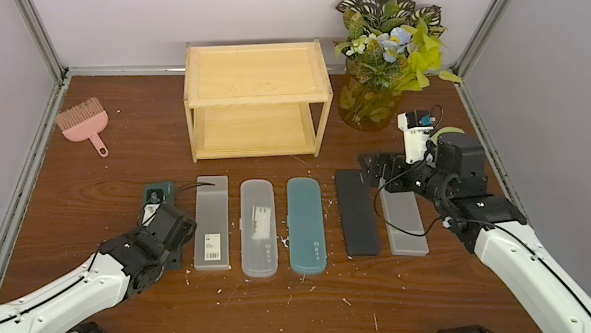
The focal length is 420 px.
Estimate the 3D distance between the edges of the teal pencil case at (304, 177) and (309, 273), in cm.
21.4
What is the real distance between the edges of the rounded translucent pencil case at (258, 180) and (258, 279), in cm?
21.8
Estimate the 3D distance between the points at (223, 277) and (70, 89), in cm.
69.1
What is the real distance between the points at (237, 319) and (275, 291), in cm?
9.0
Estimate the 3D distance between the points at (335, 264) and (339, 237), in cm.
6.2
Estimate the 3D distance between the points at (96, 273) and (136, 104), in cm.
64.8
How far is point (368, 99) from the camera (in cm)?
108.5
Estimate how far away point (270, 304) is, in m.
0.828
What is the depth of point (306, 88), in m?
0.906
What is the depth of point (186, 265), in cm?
88.1
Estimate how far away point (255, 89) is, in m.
0.912
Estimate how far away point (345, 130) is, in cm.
110.8
